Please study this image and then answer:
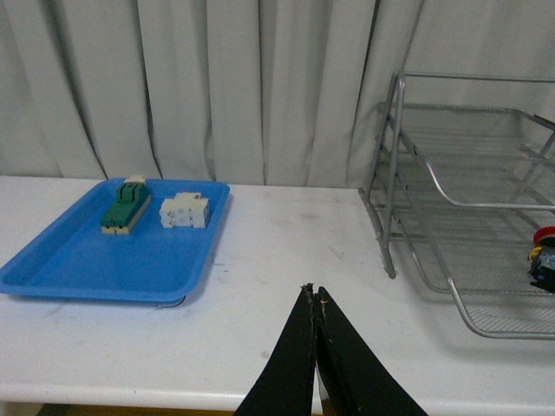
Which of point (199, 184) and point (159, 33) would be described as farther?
point (199, 184)

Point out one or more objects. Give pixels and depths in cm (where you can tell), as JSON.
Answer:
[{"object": "button", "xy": [544, 256], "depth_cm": 35.2}, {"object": "rack", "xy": [408, 173]}]

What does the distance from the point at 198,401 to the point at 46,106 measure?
1.997 feet

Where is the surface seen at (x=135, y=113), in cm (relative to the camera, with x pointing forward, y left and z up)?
(65.7, 27.0, 19.1)

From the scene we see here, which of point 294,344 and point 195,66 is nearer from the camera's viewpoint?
point 294,344

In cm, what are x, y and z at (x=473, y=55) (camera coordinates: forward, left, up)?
(57.7, -33.1, 26.6)

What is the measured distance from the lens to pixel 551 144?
57.4 cm

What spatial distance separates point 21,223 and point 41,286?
0.244 metres

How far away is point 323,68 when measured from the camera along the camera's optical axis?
1.991 feet

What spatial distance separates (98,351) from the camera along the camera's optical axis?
1.267ft

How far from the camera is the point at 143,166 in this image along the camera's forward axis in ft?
2.377

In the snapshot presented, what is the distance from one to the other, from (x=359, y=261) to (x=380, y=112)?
0.283 m

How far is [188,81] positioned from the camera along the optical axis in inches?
24.29

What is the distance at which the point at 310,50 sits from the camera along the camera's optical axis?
1.948ft

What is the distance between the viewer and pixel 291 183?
0.743 metres

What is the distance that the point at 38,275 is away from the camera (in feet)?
1.610

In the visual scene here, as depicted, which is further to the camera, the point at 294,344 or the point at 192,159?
the point at 192,159

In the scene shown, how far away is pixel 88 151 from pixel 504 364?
77.9 centimetres
